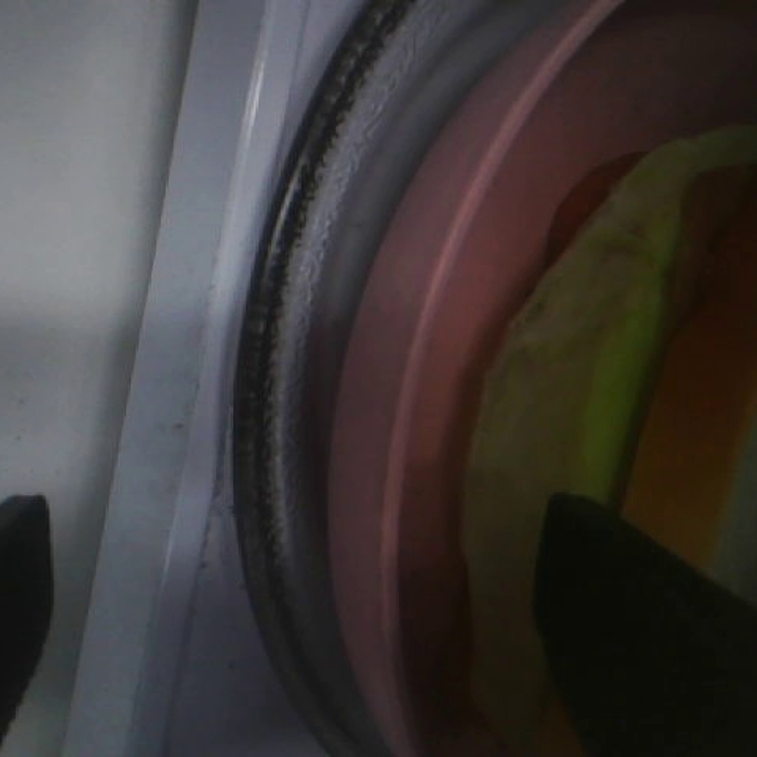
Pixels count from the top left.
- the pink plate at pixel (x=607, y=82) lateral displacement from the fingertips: Right: 3 inches
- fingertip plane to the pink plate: 3 inches
